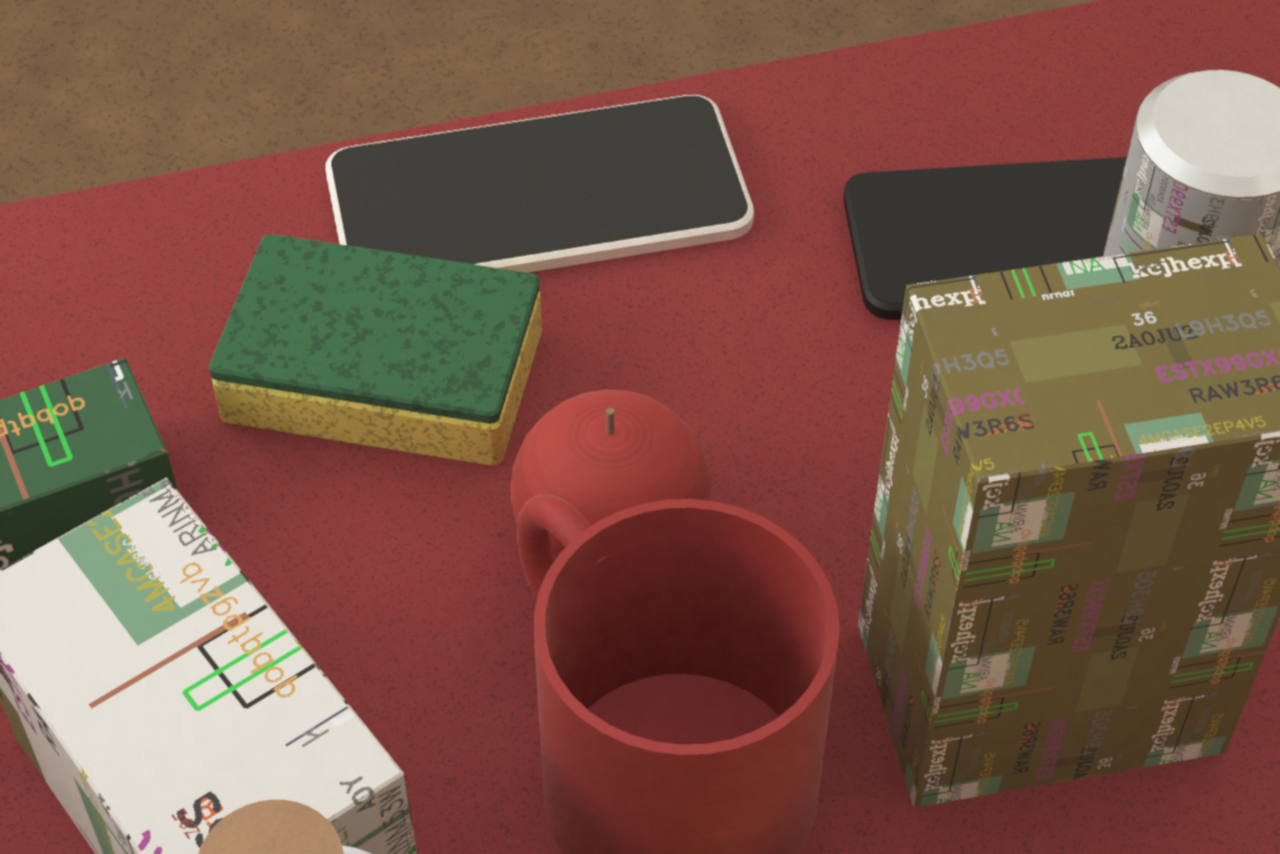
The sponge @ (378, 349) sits 29.1 inches from the camera.
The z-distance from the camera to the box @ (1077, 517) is 22.1 inches.
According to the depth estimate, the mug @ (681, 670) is 27.1 inches from the camera.
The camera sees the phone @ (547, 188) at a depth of 32.1 inches.
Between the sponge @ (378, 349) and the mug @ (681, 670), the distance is 5.9 inches.
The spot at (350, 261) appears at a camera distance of 30.0 inches.
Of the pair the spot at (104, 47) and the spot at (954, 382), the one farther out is the spot at (104, 47).
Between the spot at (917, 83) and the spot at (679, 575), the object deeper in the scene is the spot at (917, 83).
